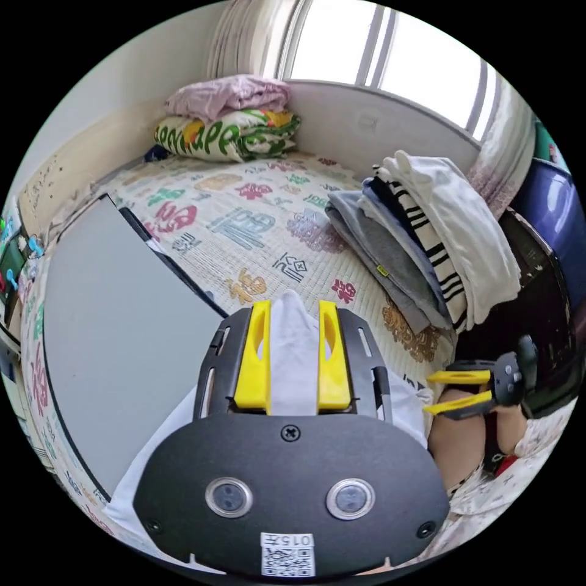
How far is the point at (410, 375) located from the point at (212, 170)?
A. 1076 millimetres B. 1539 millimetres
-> A
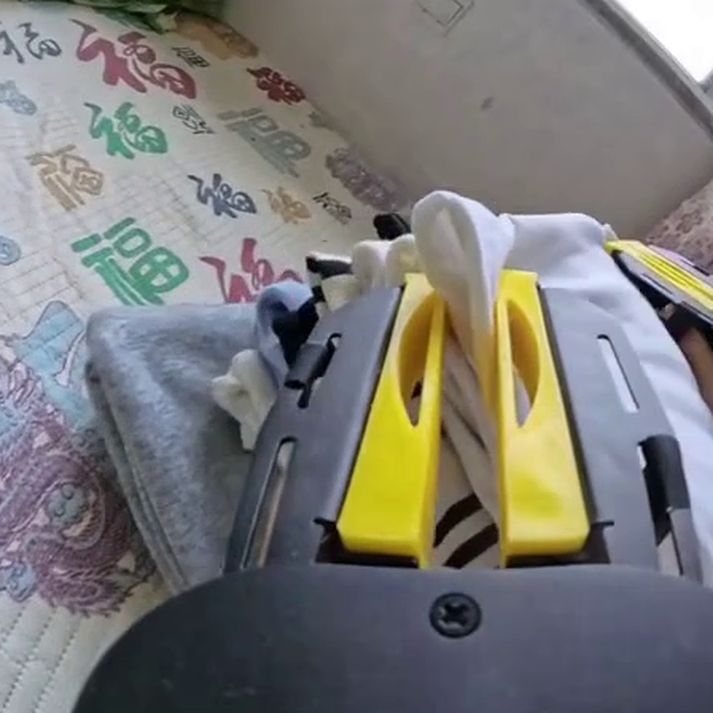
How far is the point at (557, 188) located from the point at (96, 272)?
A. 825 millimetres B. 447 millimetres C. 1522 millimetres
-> A
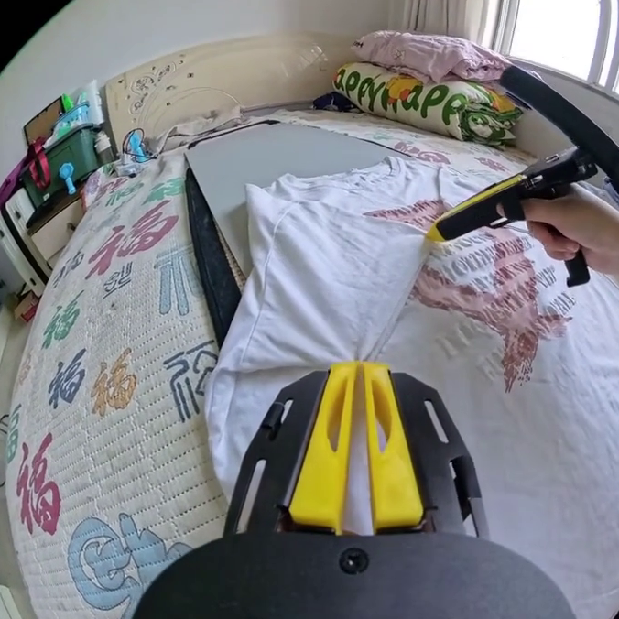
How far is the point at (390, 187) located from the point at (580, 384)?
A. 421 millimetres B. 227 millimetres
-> A
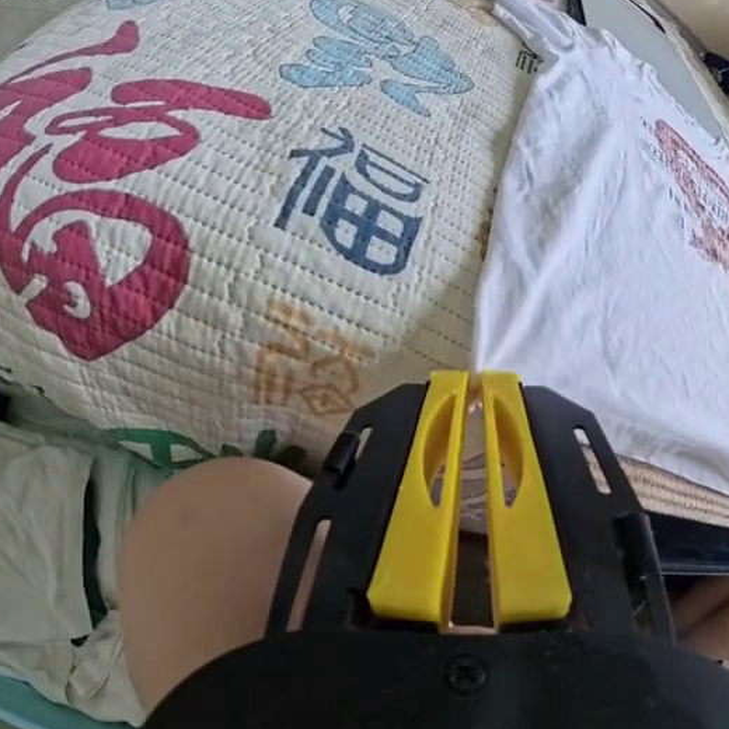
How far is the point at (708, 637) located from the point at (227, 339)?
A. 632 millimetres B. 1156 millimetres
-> A
